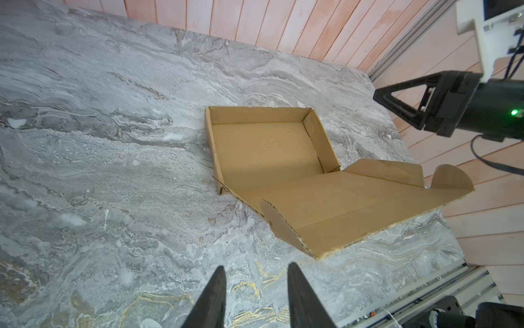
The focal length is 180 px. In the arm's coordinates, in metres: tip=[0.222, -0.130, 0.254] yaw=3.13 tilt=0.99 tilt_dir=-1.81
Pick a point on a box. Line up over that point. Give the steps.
Box: pixel (322, 206)
Where the gripper would land: (206, 274)
Offset right in the image ~ 0.112 m
Offset up in the image ~ 0.065 m
Image right, in the arm's axes = (cos(yaw), sin(yaw)) = (cos(3.13), sin(3.13)) = (-1.000, 0.012)
Image up, in the arm's axes = (-sin(yaw), cos(yaw)) = (-0.012, -1.000)
Move = offset right * image right + offset up * image up = 0.112 * (-1.000, 0.012) + 0.065 * (-0.012, -1.000) = (-0.113, -0.064) m
Goal = tip + move = (0.222, -0.130) + (-0.113, -0.064) = (0.109, -0.194) m
Distance to move = sqrt((-0.113)**2 + (-0.064)**2) = 0.130 m
Lined up to begin with (within 0.02 m)? 0.130 >= 0.02, so no
